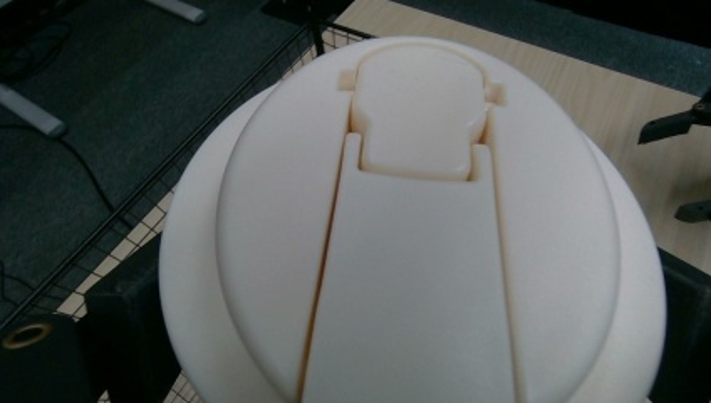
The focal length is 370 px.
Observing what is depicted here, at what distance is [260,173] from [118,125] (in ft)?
5.08

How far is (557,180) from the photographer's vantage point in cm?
6.7

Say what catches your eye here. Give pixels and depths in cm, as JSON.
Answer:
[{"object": "cream flip-top lid", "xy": [411, 234], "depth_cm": 6.0}]

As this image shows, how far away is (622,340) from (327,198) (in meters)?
0.06

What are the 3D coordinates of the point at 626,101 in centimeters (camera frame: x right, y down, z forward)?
(31.8, -11.8, 42.4)

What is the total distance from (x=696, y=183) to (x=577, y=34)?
1.41 m

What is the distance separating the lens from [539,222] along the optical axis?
0.06 metres

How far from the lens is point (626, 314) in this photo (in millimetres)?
64

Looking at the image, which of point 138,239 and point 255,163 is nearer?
point 255,163

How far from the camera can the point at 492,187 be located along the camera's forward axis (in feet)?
0.21

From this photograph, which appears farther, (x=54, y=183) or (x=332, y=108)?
(x=54, y=183)

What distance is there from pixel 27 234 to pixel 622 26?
90.60 inches

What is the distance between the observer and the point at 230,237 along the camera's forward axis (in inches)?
2.44

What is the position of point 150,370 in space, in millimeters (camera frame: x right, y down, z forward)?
(-40, 33, 70)

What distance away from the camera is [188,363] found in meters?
0.06

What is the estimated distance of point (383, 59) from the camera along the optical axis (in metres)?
0.08

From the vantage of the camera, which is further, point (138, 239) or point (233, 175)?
point (138, 239)

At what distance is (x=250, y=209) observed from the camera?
0.06m
